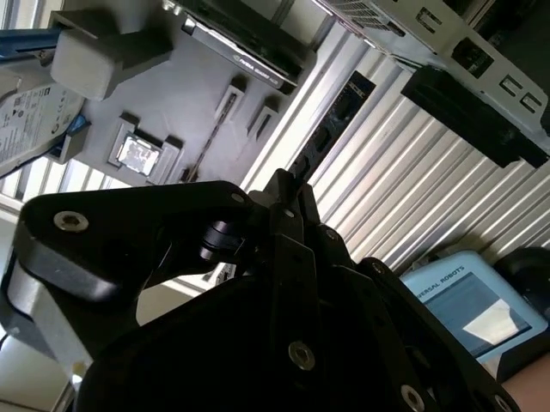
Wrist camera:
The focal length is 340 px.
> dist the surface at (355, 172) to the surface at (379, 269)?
It's about 26.5cm.
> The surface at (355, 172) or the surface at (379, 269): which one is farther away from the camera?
The surface at (355, 172) is further.
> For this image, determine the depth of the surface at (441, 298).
Roughly 41.8cm.
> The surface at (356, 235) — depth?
Estimated at 41.3cm.
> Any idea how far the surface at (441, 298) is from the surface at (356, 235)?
Somewhere around 13.3cm.
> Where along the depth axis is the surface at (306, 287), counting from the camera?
The camera is 8.2cm from the surface at (306, 287).
